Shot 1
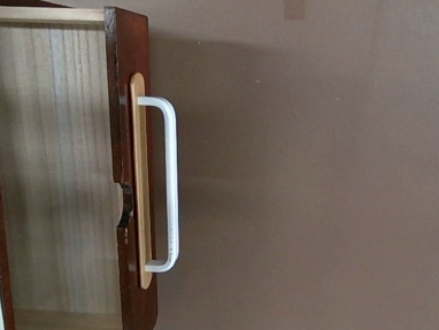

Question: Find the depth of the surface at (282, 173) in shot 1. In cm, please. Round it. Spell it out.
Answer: fifty-five centimetres

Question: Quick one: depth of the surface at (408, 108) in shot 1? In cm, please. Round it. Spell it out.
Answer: fifty centimetres

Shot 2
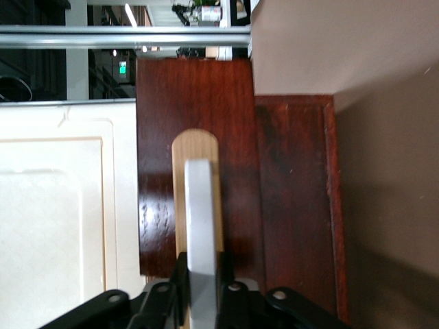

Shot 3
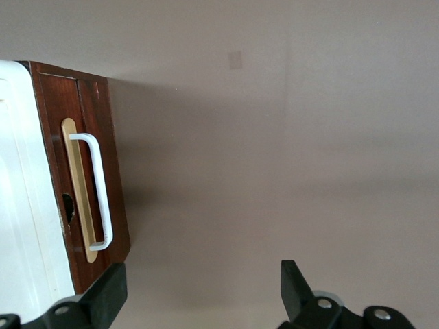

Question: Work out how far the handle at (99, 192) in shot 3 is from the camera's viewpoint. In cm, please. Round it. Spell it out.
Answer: thirty-eight centimetres

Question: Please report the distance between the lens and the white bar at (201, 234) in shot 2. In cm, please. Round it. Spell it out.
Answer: fourteen centimetres

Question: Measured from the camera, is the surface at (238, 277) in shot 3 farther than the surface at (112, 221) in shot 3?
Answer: yes

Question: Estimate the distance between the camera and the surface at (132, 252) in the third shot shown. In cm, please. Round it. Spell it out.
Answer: fifty-six centimetres

